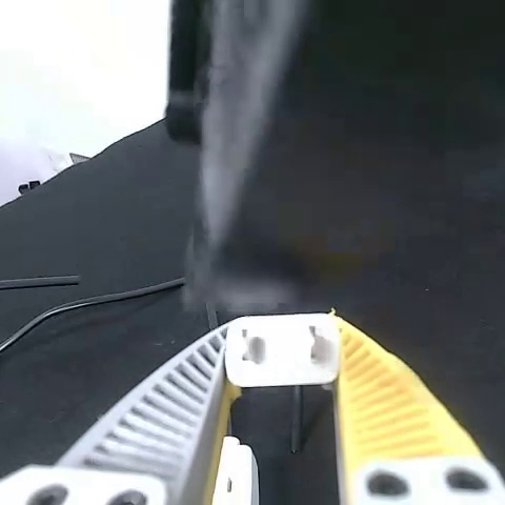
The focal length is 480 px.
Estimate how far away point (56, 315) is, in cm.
31.4
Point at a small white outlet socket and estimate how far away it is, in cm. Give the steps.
Pixel: (282, 350)
Edges: (224, 352), (338, 349)
Size in the image = sqrt((338 - 224)^2 + (352 - 349)^2) = 114 px
True size ≈ 2.6 cm
Distance = focal length * true size / size in the image = 480 * 2.6 / 114 = 10.9 cm
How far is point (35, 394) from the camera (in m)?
0.270
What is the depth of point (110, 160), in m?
0.490
